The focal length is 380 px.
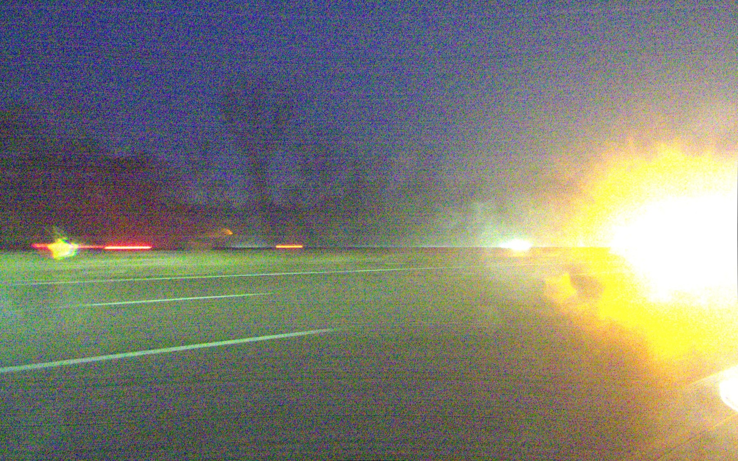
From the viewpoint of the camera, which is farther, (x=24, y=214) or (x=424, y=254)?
(x=24, y=214)

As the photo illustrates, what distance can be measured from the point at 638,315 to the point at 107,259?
13.7 meters

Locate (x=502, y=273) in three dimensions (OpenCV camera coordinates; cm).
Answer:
(471, 139, 1356)

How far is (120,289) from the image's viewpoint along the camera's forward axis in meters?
8.68

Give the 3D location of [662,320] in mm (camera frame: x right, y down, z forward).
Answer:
(5193, 1492, 6752)

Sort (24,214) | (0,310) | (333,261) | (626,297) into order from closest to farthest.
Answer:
(0,310), (626,297), (333,261), (24,214)

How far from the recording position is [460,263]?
17236mm

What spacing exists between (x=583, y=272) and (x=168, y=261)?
15.0 m

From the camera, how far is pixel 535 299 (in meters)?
8.51

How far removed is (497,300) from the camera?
327 inches

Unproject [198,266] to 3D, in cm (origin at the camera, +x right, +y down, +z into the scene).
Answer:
(-579, 108, 1266)

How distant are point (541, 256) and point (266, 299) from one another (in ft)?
59.6

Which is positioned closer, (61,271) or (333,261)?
(61,271)

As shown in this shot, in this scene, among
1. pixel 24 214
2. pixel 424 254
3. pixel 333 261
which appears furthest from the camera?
pixel 24 214

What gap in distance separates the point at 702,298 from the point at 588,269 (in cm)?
690

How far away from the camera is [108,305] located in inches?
282

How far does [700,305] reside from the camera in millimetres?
8242

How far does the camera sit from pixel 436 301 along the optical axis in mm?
8114

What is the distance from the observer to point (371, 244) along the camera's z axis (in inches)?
770

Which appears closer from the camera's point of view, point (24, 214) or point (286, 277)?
point (286, 277)

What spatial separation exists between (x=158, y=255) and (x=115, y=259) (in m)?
1.18

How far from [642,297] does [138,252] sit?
14.1 meters

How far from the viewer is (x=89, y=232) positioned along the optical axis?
19.0m
